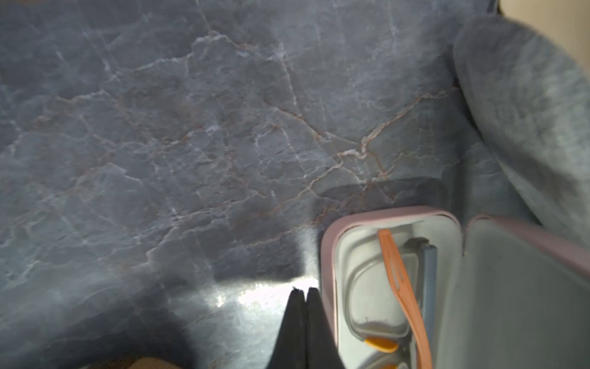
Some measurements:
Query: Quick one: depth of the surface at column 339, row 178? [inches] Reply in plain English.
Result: The surface at column 339, row 178 is at a depth of 3.9 in.
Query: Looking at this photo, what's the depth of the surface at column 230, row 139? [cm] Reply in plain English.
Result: The surface at column 230, row 139 sits 8.8 cm from the camera.
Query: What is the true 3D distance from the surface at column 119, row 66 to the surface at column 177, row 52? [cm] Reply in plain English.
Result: A string stretched from the surface at column 119, row 66 to the surface at column 177, row 52 would measure 2.1 cm.
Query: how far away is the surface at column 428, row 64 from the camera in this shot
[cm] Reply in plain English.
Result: The depth of the surface at column 428, row 64 is 9.6 cm.
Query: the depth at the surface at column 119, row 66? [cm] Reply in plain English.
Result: The surface at column 119, row 66 has a depth from the camera of 7.7 cm.
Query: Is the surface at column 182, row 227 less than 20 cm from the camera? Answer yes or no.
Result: Yes
